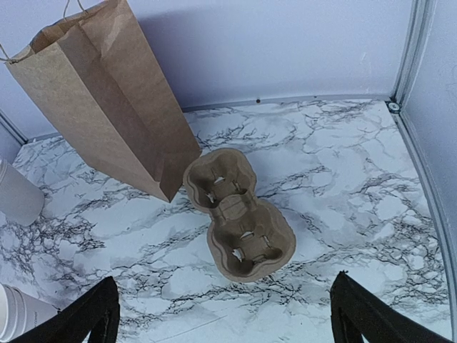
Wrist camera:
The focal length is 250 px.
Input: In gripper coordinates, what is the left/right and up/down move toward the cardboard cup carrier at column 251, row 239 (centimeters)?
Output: You'd move 4.2 centimeters right and 15.5 centimeters down.
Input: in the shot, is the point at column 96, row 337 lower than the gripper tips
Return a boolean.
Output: True.
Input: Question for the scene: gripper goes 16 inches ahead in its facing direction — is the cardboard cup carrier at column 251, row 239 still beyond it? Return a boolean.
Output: false
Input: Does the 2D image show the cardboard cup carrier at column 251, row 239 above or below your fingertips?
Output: In the 2D image, the cardboard cup carrier at column 251, row 239 is above the fingertips.
